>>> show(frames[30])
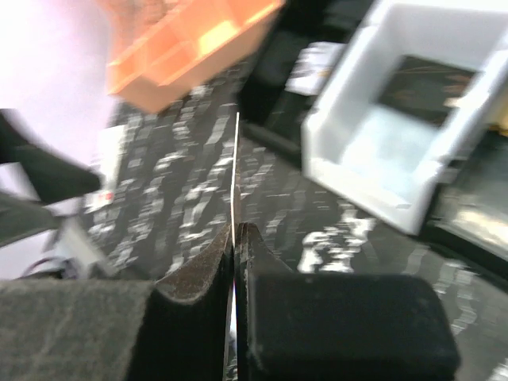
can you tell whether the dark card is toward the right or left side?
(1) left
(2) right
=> (2)
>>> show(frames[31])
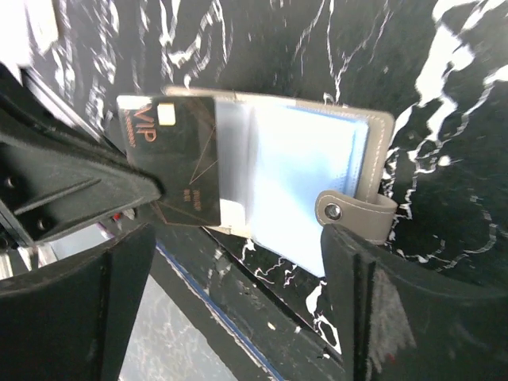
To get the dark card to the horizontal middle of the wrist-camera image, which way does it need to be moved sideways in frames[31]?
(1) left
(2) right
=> (2)
